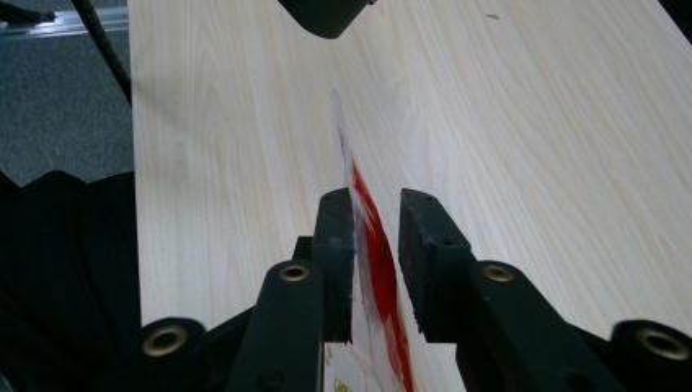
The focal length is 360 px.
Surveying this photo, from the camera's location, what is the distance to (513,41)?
380 mm

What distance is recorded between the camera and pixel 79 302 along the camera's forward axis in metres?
0.315

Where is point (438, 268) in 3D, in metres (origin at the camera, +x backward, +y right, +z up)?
(-0.076, 0.020, -0.016)

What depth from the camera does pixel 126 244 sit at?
33.9 cm

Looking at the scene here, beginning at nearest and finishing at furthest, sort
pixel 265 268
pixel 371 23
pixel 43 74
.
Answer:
pixel 265 268 → pixel 371 23 → pixel 43 74

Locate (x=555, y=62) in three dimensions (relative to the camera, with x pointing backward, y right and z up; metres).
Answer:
(-0.374, 0.223, 0.141)

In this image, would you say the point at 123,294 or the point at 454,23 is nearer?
the point at 123,294

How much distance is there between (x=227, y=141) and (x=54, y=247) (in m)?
0.190

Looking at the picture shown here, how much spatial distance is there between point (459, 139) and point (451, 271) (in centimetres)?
27.5

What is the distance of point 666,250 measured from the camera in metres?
0.305

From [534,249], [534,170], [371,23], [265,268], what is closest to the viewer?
[265,268]

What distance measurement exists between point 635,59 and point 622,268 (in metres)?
0.243

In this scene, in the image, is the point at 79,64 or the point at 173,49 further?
the point at 79,64

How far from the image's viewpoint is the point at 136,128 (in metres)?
0.307

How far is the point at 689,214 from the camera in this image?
0.320 metres

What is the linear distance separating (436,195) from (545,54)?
21.4 centimetres

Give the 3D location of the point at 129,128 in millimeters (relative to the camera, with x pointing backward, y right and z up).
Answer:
(-979, -599, 186)

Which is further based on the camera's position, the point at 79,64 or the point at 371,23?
the point at 79,64

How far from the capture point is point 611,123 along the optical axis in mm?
350

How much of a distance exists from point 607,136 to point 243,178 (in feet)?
1.140

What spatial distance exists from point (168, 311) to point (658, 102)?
0.499m

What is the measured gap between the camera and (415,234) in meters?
0.086

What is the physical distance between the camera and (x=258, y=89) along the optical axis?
332 mm
